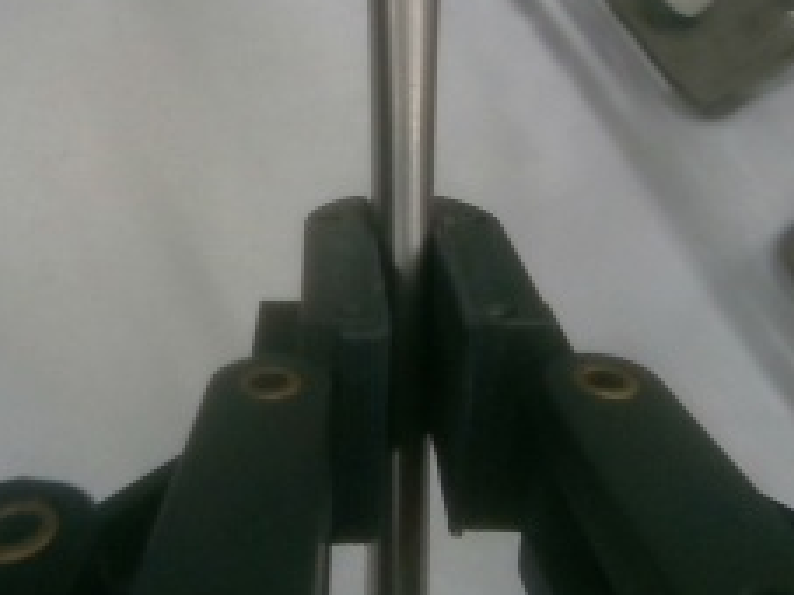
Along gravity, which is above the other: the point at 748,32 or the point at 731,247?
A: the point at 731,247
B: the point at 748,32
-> B
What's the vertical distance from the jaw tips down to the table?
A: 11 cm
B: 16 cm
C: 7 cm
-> C
